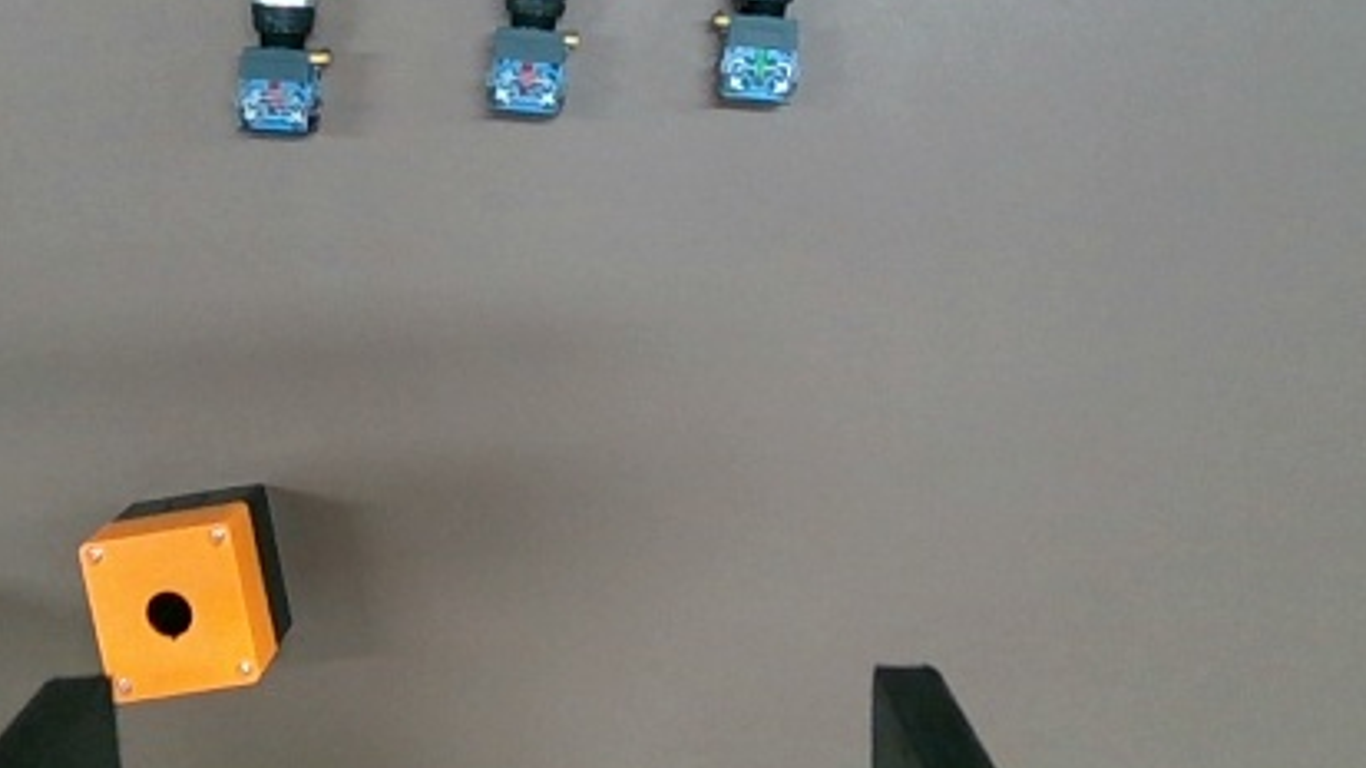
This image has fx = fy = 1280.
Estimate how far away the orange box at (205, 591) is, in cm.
58.4
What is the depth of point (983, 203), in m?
0.622
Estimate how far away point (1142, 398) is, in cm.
62.9
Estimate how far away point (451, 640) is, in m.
0.652
